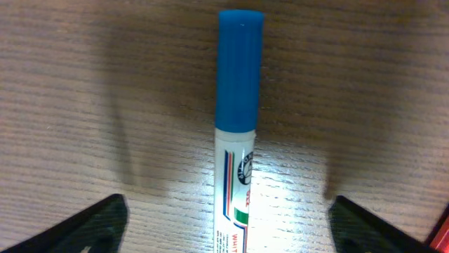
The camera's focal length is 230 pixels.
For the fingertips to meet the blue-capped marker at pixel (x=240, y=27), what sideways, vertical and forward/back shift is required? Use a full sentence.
Relative to the gripper's fingertips, the blue-capped marker at pixel (x=240, y=27) is positioned 0in right, 3in up and 0in forward.

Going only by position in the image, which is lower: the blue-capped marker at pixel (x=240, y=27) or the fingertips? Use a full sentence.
The fingertips are lower in the image.

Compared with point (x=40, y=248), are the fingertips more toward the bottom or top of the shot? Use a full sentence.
The fingertips are nearer the top of the shot than point (x=40, y=248).

